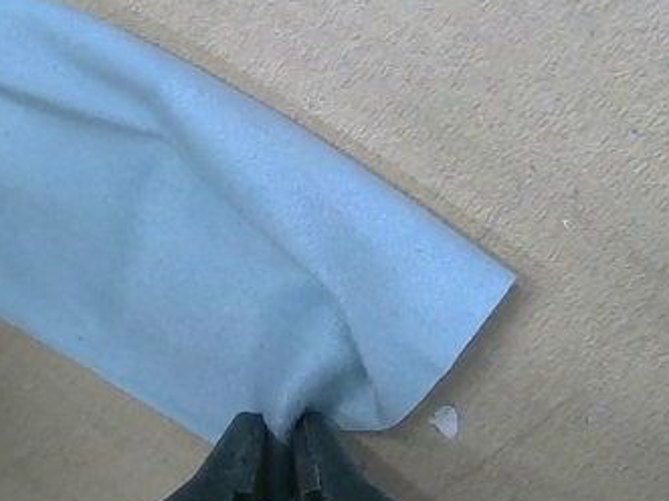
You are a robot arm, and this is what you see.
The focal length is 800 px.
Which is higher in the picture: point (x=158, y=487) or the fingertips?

the fingertips

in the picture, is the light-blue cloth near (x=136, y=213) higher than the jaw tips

yes

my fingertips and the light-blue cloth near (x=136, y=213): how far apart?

1.9 in

